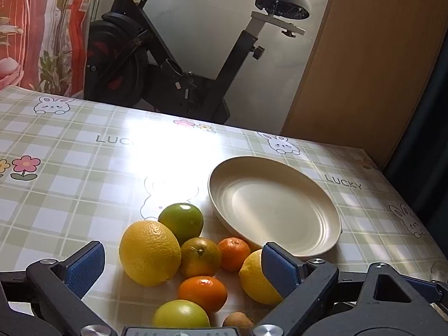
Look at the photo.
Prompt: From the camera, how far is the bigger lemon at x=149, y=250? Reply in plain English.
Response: Depth: 23.9 cm.

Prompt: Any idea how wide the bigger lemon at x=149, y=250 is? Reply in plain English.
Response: Approximately 5.2 cm.

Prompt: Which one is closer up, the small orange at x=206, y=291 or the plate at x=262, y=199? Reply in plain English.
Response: The small orange.

